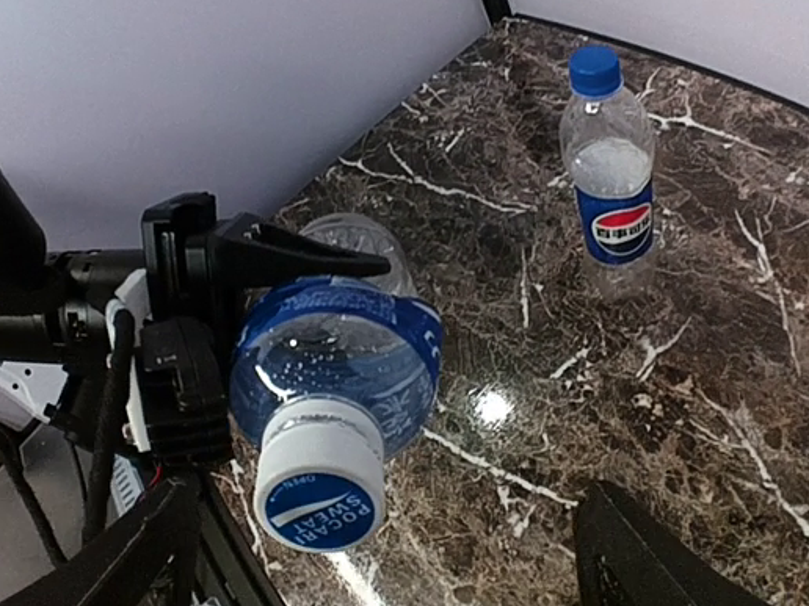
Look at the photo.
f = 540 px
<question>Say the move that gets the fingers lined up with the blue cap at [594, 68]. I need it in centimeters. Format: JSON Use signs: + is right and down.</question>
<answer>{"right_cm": 11.5, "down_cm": -5.7}</answer>
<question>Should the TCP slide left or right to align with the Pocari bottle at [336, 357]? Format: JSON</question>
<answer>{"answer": "left"}</answer>
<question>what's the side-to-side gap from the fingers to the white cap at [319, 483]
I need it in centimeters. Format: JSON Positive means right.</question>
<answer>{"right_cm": -1.5}</answer>
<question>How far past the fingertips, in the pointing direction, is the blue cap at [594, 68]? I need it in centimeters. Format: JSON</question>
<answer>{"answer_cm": 22.9}</answer>
